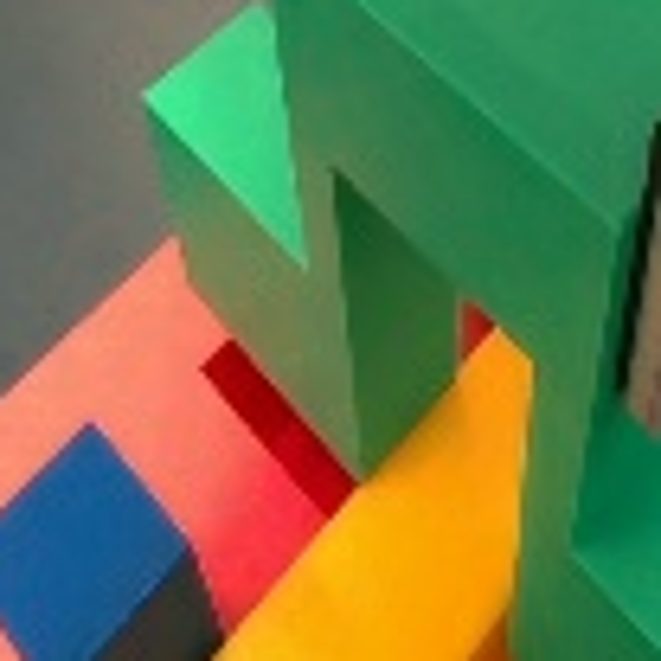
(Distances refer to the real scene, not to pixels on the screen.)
Pixel (x=632, y=67) and pixel (x=426, y=298) sit about eight centimetres from each other.
Compared with pixel (x=619, y=356), pixel (x=259, y=272) is farther from the lens by seven centimetres.
Between pixel (x=426, y=298) and pixel (x=221, y=523), the more distant from the lens is pixel (x=221, y=523).
In camera coordinates, pixel (x=561, y=311) has a depth of twelve centimetres.
From pixel (x=221, y=523) to pixel (x=561, y=311) it is fourteen centimetres.
Straight-line distance, pixel (x=484, y=157) to pixel (x=259, y=272): nine centimetres.
